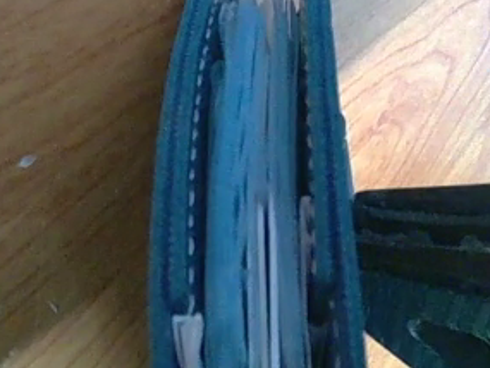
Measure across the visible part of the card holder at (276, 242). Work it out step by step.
True span ~ 2.1 cm
Edges: (152, 249), (353, 238)
Apparent span = sqrt((353 - 152)**2 + (249 - 238)**2) = 201 px
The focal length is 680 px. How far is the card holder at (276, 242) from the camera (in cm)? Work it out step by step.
Distance from the camera = focal length * true span / apparent span = 680 * 2.1 / 201 = 7.1 cm
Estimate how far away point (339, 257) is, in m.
0.070
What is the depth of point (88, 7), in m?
0.084
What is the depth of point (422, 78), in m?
0.174
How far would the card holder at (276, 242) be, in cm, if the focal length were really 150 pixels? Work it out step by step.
Distance from the camera = focal length * true span / apparent span = 150 * 2.1 / 201 = 1.6 cm
